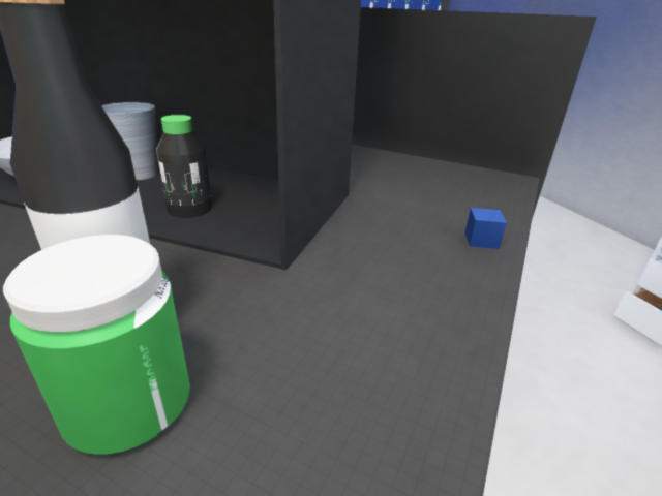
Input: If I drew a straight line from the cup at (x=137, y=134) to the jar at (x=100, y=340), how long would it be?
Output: The cup at (x=137, y=134) and the jar at (x=100, y=340) sit about 415mm from each other.
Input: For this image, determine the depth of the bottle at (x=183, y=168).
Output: From the look of it, the bottle at (x=183, y=168) is 438mm from the camera.
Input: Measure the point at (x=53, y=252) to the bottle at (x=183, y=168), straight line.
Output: The segment joining the point at (x=53, y=252) and the bottle at (x=183, y=168) has a length of 243mm.
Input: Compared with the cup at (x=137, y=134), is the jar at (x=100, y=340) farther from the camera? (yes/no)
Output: no
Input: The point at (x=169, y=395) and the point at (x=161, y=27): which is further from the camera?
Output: Between the point at (x=169, y=395) and the point at (x=161, y=27), the more distant from the lens is the point at (x=161, y=27).
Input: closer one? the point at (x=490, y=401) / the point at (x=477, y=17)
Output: Comparing the point at (x=490, y=401) with the point at (x=477, y=17), the nearer to the camera is the point at (x=490, y=401).
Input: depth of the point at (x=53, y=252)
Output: The point at (x=53, y=252) appears at a camera distance of 211mm.
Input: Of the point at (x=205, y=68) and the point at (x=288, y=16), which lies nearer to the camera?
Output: Looking at the point at (x=205, y=68) and the point at (x=288, y=16), what sits nearer the lens is the point at (x=288, y=16).
